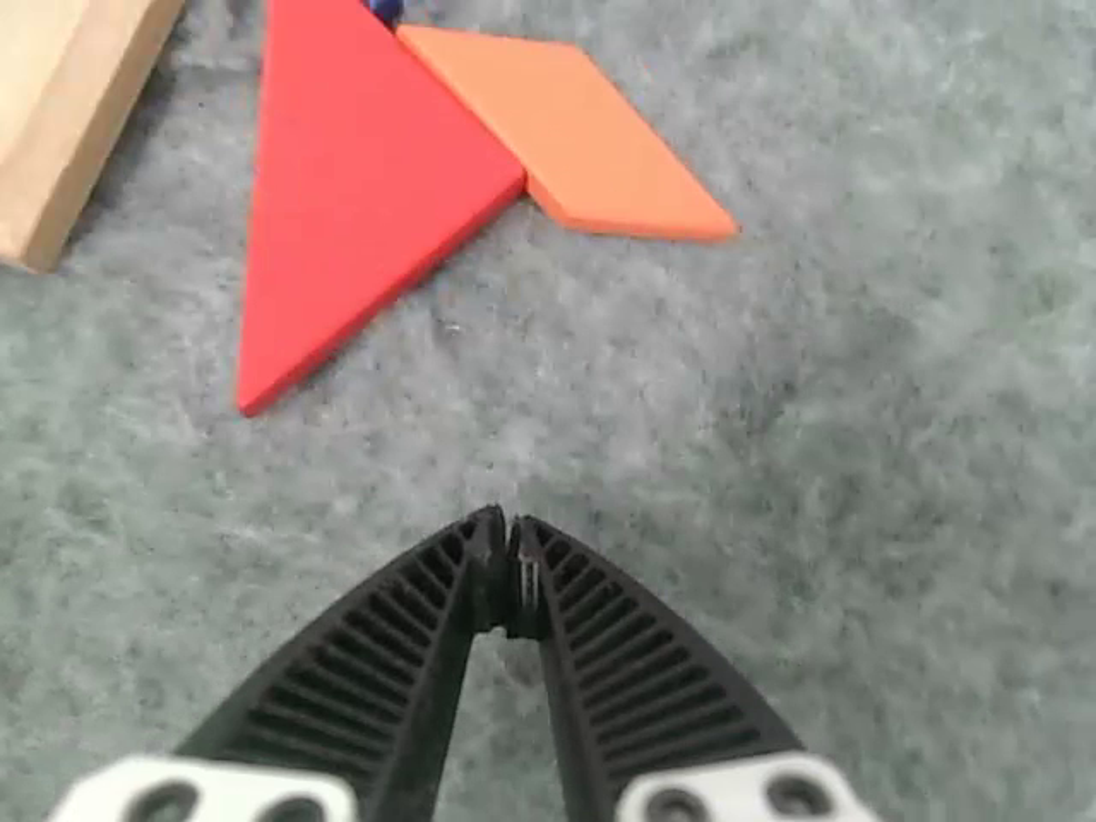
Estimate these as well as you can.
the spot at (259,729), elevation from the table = 2 in
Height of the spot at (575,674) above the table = 2 in
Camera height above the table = 6 in
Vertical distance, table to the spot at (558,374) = 0 in
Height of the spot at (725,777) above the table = 3 in
